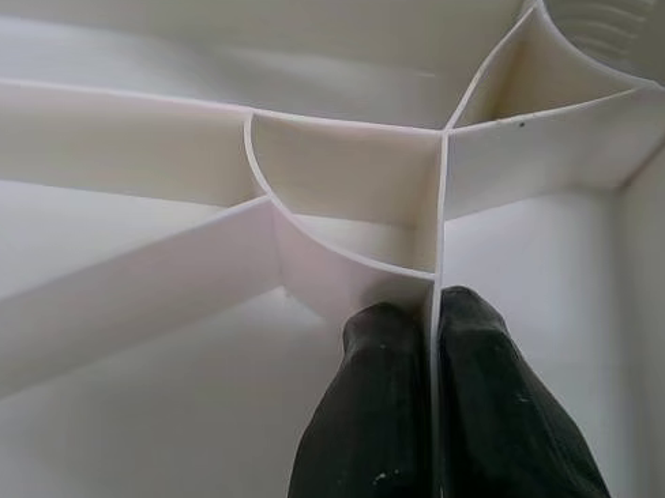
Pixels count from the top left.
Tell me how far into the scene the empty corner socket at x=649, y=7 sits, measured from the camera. 13 cm
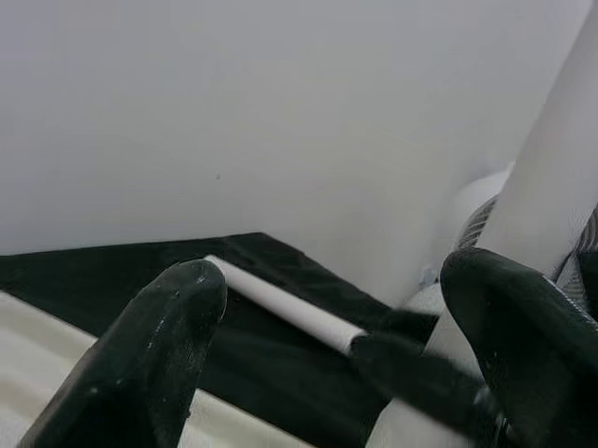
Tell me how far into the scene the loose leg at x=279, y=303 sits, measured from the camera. 45 cm
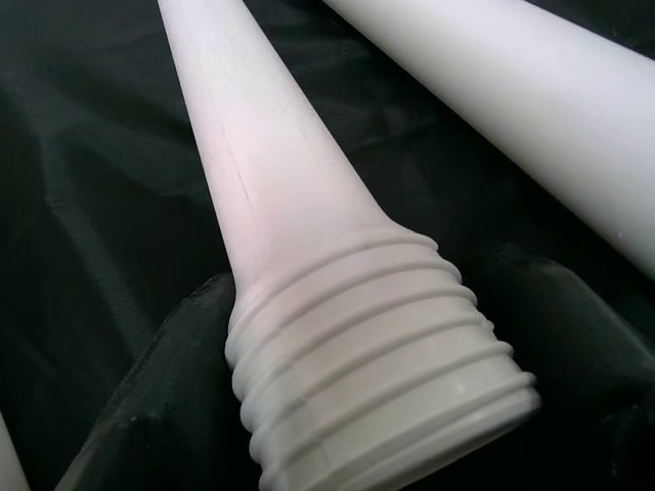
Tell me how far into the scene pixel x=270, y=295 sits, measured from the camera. 7 cm
